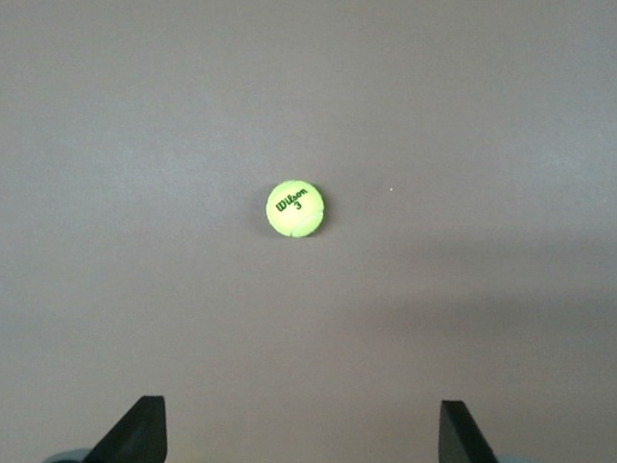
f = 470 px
[request] is the surface at <71, 30> further away than 1100 mm from cam
[reply] no
[request] Give the depth of the surface at <228, 427> relative to the camera.
[reply] 623 mm
[request] Depth of the surface at <175, 224> from the viewer?
[reply] 611 mm
